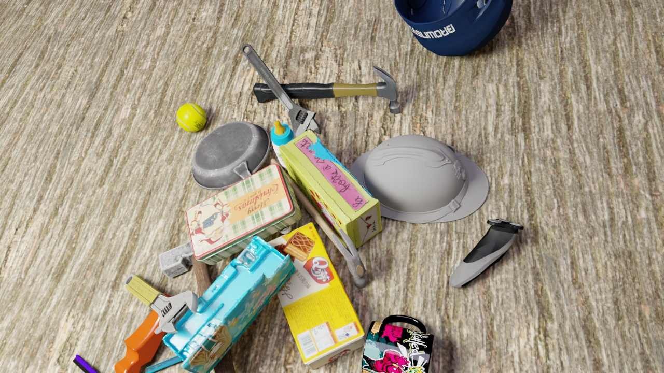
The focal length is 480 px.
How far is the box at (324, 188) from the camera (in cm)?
90.1
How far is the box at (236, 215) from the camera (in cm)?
87.0
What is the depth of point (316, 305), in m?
0.80
